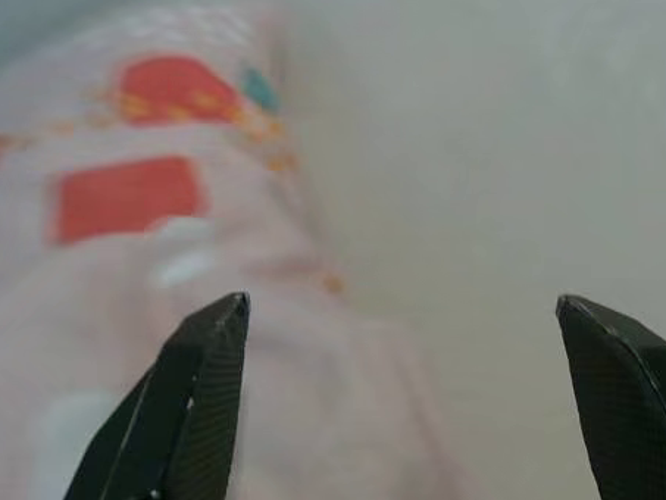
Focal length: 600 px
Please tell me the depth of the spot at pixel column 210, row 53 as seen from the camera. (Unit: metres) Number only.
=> 0.353
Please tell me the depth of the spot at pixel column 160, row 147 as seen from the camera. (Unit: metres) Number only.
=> 0.257
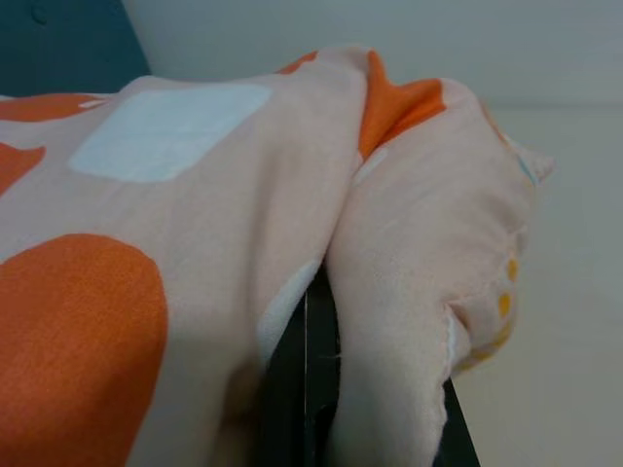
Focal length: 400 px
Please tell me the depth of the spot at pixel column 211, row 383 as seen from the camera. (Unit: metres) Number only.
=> 0.066
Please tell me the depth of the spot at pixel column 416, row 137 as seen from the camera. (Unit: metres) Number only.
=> 0.119
